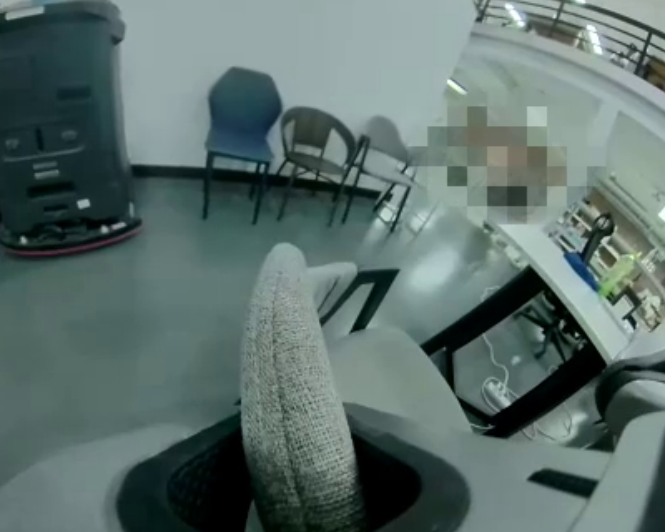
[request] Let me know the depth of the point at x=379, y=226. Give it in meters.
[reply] 2.19 metres
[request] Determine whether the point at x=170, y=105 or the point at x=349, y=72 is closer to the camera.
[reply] The point at x=170, y=105
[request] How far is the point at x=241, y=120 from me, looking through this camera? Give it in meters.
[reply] 1.37 metres
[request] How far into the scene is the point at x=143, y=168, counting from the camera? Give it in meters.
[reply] 1.38 metres
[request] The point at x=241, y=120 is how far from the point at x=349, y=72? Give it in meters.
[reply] 0.89 metres
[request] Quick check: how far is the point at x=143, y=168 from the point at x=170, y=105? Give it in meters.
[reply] 0.48 metres
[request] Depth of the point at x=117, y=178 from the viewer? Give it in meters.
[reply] 0.83 metres
